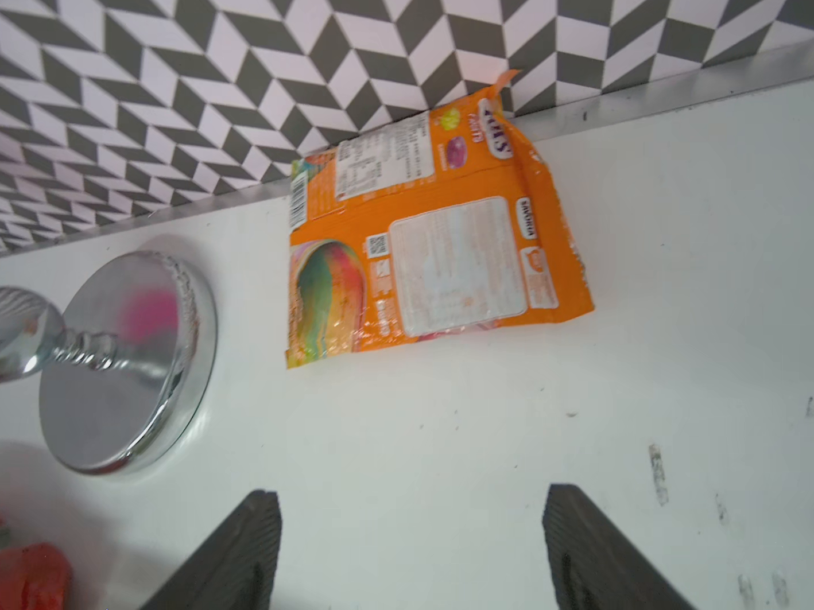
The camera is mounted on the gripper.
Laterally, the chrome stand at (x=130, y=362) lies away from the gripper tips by 176 mm to the left.
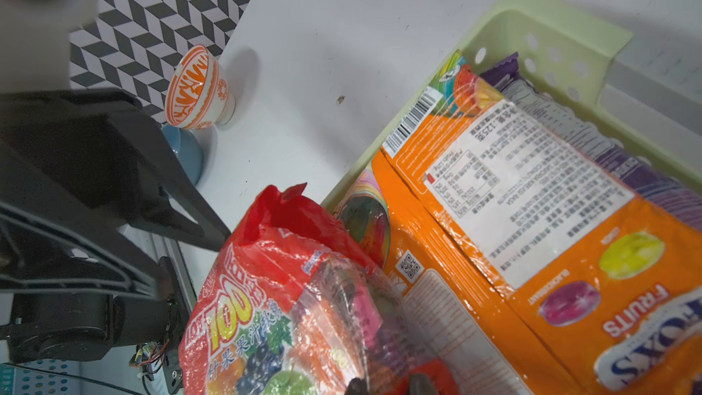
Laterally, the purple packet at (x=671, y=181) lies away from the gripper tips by 119 mm to the right.
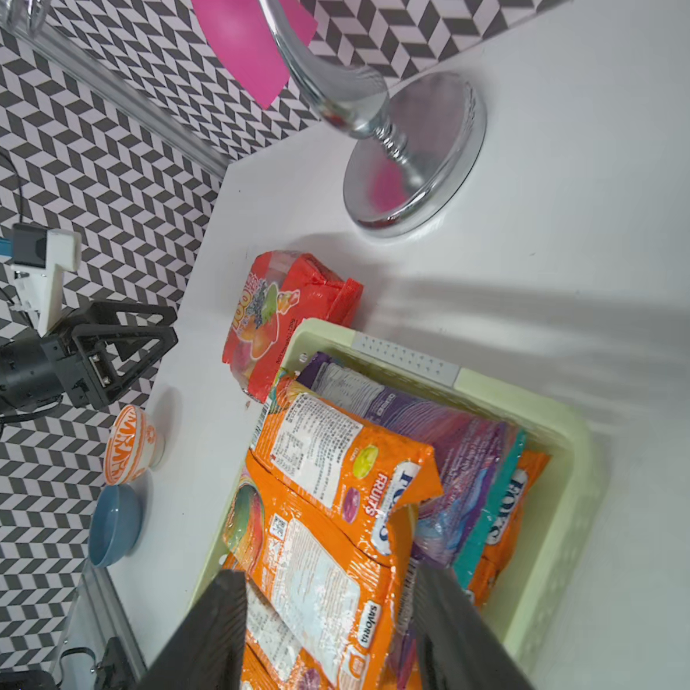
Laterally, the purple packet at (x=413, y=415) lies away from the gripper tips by 65 mm to the right.
